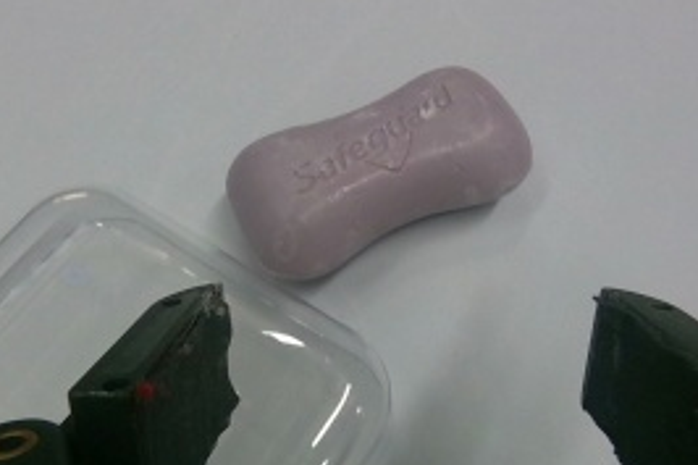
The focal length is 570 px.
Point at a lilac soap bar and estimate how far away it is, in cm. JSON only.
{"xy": [423, 156], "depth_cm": 16.9}
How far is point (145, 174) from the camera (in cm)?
20.9
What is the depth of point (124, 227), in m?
0.200
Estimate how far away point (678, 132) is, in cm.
20.3
